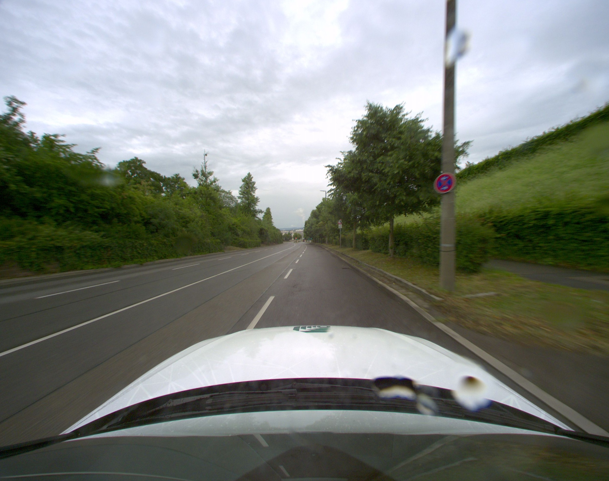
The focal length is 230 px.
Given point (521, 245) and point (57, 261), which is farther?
point (57, 261)

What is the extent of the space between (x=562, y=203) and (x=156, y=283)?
1394cm

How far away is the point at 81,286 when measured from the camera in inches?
309

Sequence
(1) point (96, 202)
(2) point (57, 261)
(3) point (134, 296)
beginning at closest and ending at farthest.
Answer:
(3) point (134, 296) → (2) point (57, 261) → (1) point (96, 202)

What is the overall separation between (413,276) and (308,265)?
300 inches

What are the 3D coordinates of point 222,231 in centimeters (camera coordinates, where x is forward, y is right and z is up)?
(3140, -1192, 106)

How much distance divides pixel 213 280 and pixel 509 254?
1156 cm

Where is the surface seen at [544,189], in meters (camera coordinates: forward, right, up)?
(11.12, 11.50, 2.41)

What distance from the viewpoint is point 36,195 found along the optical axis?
10400mm

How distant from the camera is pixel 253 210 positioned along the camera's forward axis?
180ft

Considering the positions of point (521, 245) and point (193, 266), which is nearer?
point (521, 245)

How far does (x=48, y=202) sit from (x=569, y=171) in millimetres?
25881

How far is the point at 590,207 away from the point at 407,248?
5923 mm

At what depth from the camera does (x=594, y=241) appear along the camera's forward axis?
6.23 meters

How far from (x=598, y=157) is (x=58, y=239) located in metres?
25.4

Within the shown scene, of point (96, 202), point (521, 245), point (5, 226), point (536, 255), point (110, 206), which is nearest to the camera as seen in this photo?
point (536, 255)

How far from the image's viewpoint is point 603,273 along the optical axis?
18.0 feet

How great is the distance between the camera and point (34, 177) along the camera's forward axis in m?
11.7

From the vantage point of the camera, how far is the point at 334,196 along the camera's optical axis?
766 inches

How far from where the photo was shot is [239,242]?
3873cm

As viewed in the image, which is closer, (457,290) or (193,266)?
(457,290)

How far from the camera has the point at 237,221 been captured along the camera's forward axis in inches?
1603

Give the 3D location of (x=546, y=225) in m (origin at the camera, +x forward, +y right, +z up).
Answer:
(7.53, 7.87, 0.45)
